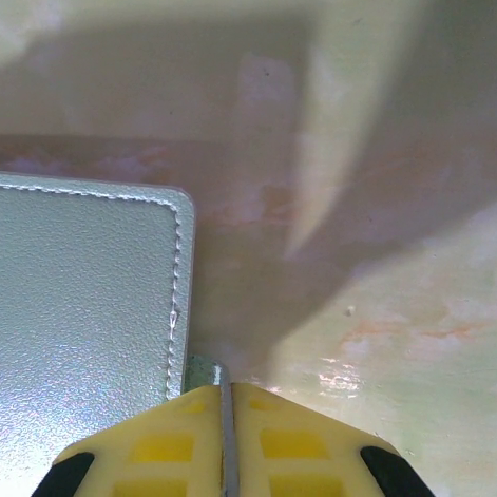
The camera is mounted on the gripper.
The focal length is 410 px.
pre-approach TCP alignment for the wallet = 4.5 cm to the left, 2.2 cm up
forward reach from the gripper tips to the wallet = 1.2 cm
